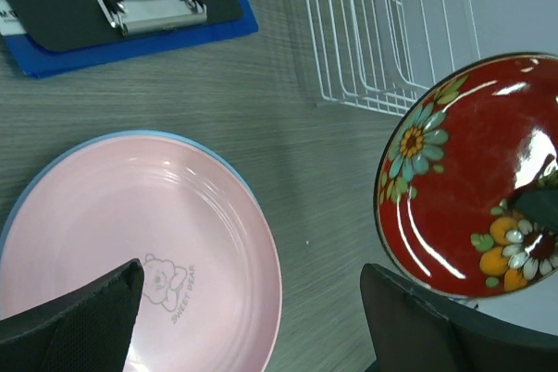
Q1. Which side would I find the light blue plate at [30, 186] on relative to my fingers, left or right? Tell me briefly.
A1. Left, as far as I can tell.

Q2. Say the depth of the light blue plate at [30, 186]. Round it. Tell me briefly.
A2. Roughly 0.19 meters from the viewpoint.

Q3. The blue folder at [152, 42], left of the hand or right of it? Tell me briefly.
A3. left

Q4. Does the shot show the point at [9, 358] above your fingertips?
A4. No.

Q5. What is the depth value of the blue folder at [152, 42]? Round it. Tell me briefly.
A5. Somewhere near 0.28 meters.

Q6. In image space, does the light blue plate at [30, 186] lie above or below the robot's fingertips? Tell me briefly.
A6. In the picture, the light blue plate at [30, 186] is above the robot's fingertips.

